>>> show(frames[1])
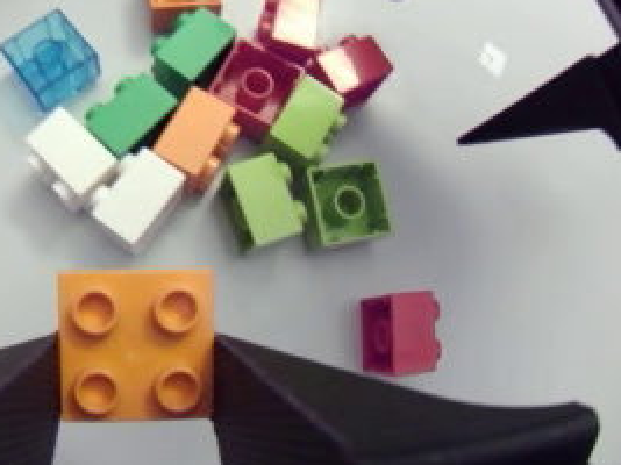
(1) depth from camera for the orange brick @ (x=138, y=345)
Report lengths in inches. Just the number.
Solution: 4.0
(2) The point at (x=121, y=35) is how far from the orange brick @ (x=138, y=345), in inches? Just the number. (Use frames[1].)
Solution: 6.8
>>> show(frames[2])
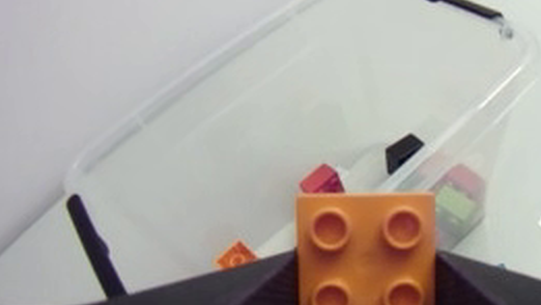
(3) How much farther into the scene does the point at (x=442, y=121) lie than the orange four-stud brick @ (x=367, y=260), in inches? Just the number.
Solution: 10.6
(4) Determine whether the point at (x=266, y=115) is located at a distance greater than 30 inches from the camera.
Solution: no
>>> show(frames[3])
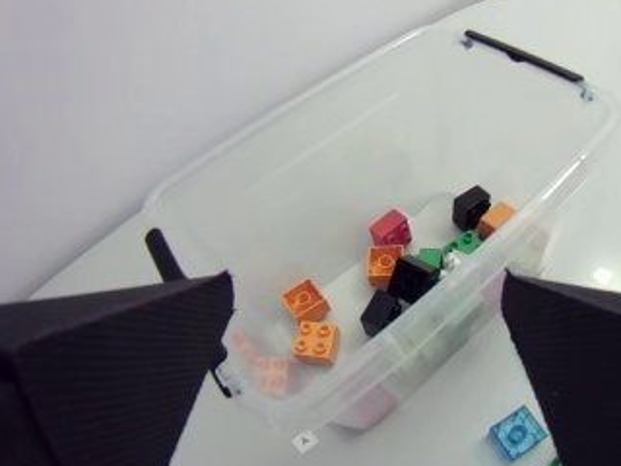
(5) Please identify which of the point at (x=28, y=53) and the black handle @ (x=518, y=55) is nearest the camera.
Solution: black handle @ (x=518, y=55)
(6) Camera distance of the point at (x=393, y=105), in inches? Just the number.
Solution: 13.7
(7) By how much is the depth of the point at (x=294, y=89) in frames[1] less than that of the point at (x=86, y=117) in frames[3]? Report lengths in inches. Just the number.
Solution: 9.9
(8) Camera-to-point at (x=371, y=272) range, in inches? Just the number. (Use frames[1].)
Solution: 9.1
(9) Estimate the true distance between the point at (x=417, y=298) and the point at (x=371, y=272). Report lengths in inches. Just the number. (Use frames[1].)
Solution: 1.3
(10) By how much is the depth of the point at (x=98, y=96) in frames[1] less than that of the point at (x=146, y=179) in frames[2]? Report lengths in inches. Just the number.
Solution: 5.1
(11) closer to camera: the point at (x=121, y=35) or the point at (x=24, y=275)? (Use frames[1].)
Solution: point at (x=24, y=275)
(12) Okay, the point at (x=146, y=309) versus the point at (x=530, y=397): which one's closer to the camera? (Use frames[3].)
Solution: point at (x=146, y=309)
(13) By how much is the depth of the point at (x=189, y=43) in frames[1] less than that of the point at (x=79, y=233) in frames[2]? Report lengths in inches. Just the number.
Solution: 2.5
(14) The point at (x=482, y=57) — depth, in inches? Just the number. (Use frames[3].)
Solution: 11.8
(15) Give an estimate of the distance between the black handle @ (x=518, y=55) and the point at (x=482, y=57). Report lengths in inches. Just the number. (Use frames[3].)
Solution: 1.4
